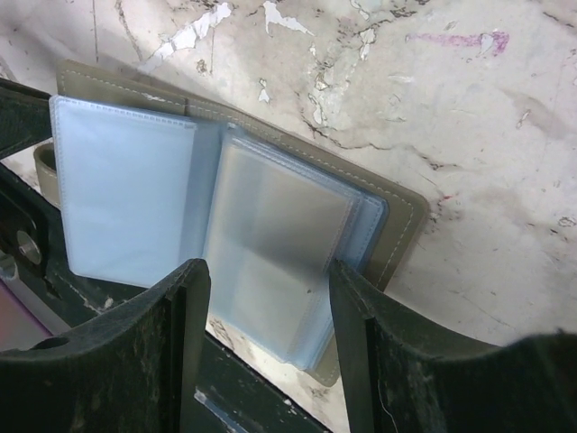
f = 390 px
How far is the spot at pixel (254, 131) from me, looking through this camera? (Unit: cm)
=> approximately 15 cm
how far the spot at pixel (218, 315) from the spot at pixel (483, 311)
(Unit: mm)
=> approximately 118 mm
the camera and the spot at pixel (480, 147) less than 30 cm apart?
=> yes
